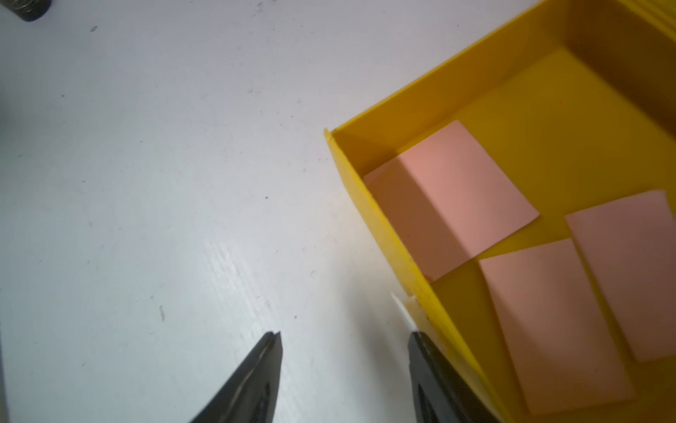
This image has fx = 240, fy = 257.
- How far do you reckon the white counter at pixel (146,184) is from the point at (209,204) (m)? Just the number. (Use "skip" if it's out of view.)
= 0.059
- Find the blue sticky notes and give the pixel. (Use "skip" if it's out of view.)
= skip
- How far does the camera sit from the point at (133,201) (m)? Just the number.
= 0.186
